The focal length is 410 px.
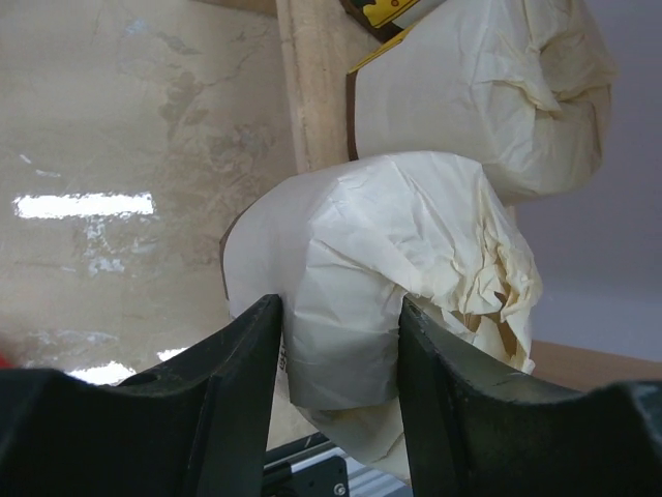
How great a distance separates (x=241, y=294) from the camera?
16.4 centimetres

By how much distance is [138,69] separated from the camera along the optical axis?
389 millimetres

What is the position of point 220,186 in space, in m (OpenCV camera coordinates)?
(-0.125, -0.072, 0.430)

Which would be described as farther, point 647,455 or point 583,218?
point 583,218

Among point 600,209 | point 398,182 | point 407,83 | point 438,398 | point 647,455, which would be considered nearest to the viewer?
point 647,455

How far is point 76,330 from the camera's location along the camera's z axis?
360 mm

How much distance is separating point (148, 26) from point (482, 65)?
1.204 ft

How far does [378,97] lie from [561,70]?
0.297ft

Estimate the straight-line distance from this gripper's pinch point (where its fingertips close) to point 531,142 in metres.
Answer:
0.109

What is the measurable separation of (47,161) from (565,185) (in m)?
0.398

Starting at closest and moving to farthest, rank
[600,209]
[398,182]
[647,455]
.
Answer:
1. [647,455]
2. [398,182]
3. [600,209]

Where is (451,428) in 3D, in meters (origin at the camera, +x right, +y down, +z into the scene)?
(0.020, 0.031, 0.073)

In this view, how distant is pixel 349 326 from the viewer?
0.126 m

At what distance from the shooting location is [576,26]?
18.6 cm

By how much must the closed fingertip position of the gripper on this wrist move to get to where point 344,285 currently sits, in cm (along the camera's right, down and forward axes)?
(0.3, -0.9, -2.6)

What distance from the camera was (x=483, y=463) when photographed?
0.061 metres

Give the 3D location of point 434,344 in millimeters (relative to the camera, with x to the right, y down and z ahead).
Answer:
(23, 21, 96)

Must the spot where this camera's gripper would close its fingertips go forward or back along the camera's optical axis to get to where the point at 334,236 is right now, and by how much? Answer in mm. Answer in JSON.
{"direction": "back", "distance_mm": 28}

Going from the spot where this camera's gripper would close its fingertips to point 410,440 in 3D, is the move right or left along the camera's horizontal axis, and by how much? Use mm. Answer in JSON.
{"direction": "right", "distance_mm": 21}

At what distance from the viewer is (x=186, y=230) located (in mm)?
411

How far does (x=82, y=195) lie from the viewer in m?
0.364

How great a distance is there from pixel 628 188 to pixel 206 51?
0.442 metres

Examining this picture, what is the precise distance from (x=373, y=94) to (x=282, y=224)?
12.5 cm

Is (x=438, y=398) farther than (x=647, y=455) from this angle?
Yes

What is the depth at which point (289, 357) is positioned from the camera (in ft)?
0.442

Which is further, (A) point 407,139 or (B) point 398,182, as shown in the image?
(A) point 407,139

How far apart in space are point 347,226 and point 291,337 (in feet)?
0.133
